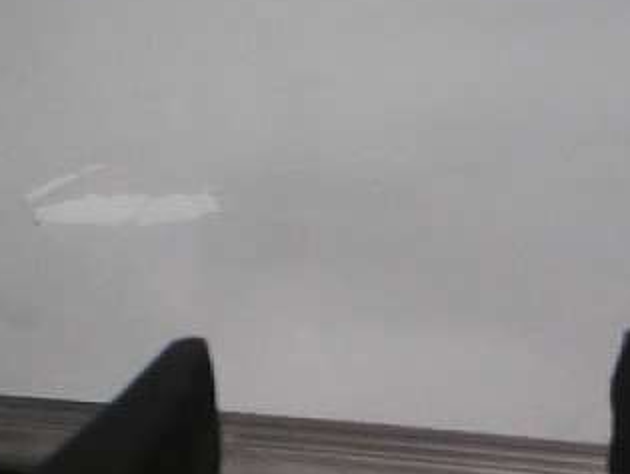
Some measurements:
From the viewpoint of this shot, is pixel (607, 409) under 10 centimetres away?
Answer:
Nope
What distance is there between pixel (515, 49) and pixel (607, 409)? A rough figure will do. Don't use digits.
Answer:
Nine centimetres
Pixel (493, 445) — depth? A rough figure will do. Don't use digits.
Answer:
Twenty-five centimetres
Let me know the depth of pixel (305, 223). A rough figure will do. Don't use digits.
Answer:
Twenty-six centimetres
Is the camera more than 20 centimetres away from pixel (177, 111)?
Answer:
Yep
Which of the two, pixel (27, 361) or pixel (515, 49), is further from the camera?
Answer:
Pixel (27, 361)
If you measured straight from pixel (493, 445) to pixel (177, 111) with a ruler, what would you get? A rough figure will do. Don't use digits.
Answer:
Twelve centimetres
